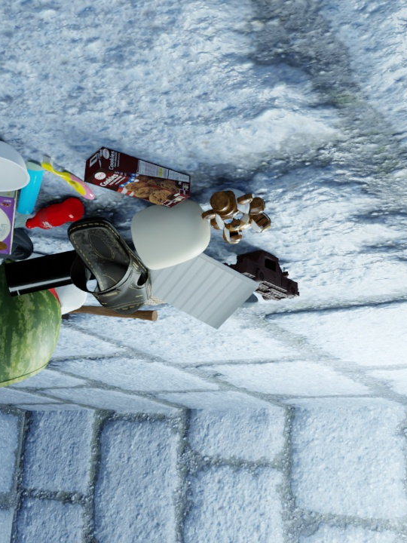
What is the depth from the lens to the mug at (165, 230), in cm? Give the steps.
Edges: (135, 249), (210, 224)
Real size parallel to the image plane ~ 12.0 cm
Size in the image = sqrt((210 - 135)**2 + (249 - 224)**2) = 79 px
Focal length ~ 690 px
Depth = focal length * real size / size in the image = 690 * 12.0 / 79 = 104.8 cm
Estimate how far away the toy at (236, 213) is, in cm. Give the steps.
Edges: (201, 217), (269, 217)
Real size parallel to the image plane ~ 9.8 cm
Size in the image = 269 - 201 = 68 px
Depth = focal length * real size / size in the image = 690 * 9.8 / 68 = 99.4 cm
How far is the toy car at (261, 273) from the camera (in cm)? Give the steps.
Edges: (244, 253), (291, 297)
Real size parallel to the image plane ~ 11.6 cm
Size in the image = sqrt((291 - 244)**2 + (297 - 253)**2) = 64 px
Depth = focal length * real size / size in the image = 690 * 11.6 / 64 = 125.1 cm
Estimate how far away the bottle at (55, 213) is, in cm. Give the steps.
Edges: (25, 226), (83, 204)
Real size parallel to the image plane ~ 9.9 cm
Size in the image = sqrt((83 - 25)**2 + (226 - 204)**2) = 62 px
Depth = focal length * real size / size in the image = 690 * 9.9 / 62 = 110.2 cm
